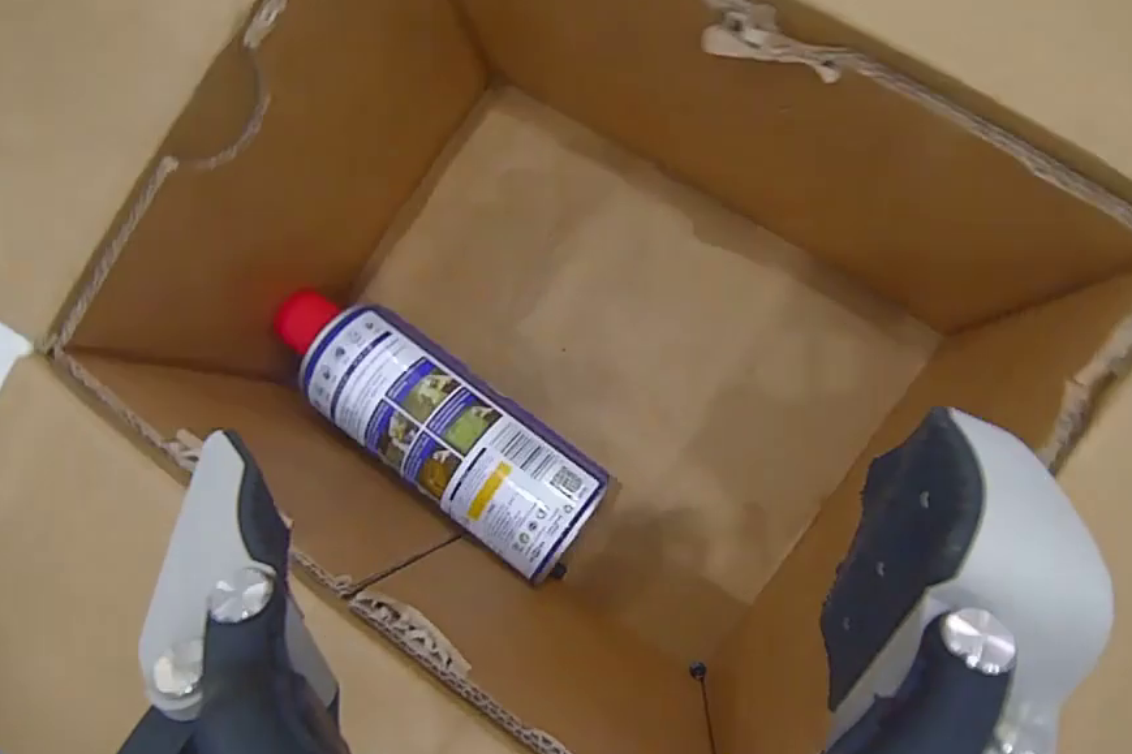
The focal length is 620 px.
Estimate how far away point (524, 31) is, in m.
0.284
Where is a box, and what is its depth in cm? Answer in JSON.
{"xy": [804, 169], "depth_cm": 25.3}
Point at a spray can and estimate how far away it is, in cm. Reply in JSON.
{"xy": [448, 435], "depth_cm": 28.9}
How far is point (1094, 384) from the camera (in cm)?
17.2
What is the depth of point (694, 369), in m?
0.337
